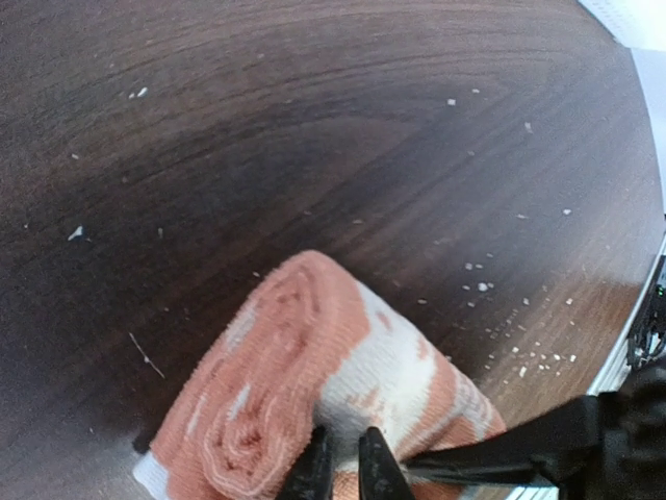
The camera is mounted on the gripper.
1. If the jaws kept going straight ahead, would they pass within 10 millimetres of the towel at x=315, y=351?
nope
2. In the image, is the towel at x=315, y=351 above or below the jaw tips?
above
